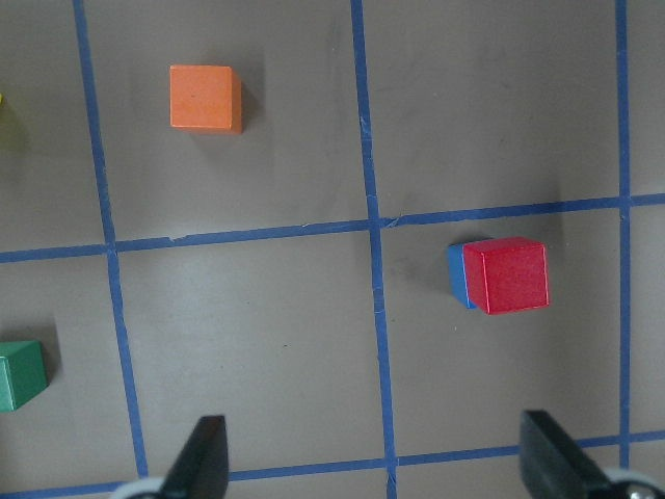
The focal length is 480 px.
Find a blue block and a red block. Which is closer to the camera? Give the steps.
Blue block: pixel (455, 252), depth ≈ 42.9 cm
Red block: pixel (506, 269), depth ≈ 36.0 cm
Depths: 36.0 < 42.9
Closer to the camera: red block
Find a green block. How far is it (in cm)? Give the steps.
Pixel: (22, 363)
Edge pixels: (23, 341), (23, 403)
Apparent span = 403 − 341 = 62 px
Physical span ≈ 5.5 cm
Distance = focal length × physical span / apparent span = 480 × 5.5 / 62 = 42.6 cm
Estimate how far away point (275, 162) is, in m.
0.44
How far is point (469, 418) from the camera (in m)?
0.48
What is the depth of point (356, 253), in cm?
45.3
